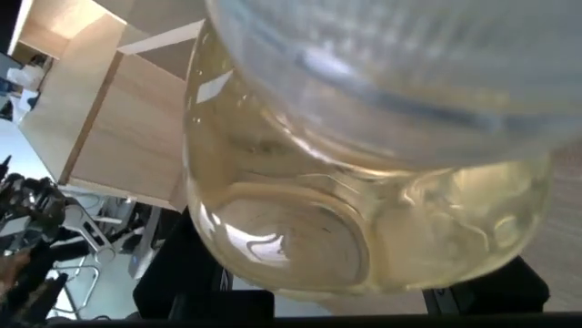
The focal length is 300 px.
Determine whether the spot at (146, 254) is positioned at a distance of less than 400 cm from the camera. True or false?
true
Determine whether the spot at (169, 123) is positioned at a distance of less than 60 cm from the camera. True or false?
false
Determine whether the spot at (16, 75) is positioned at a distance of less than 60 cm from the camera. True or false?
false
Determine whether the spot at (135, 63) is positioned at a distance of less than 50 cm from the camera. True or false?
false
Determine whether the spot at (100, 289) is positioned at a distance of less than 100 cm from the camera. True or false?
false
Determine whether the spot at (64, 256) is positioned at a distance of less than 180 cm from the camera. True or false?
false
